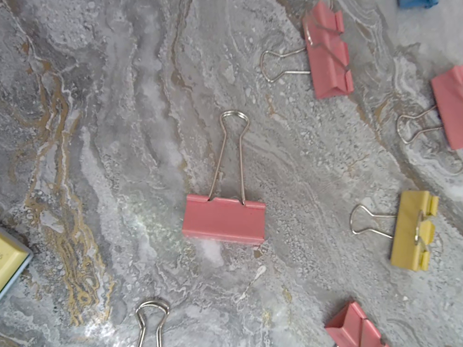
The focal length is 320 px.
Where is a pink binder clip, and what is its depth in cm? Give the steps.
Position in the image: (218, 219)
Endpoints: (222, 241), (239, 111)
Size in the image = sqrt((239 - 222)**2 + (241 - 111)**2) = 131 px
Physical size ~ 8.0 cm
Depth = focal length * physical size / size in the image = 320 * 8.0 / 131 = 19.5 cm
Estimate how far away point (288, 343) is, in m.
0.217
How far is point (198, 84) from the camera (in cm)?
20.4
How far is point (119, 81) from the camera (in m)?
0.197
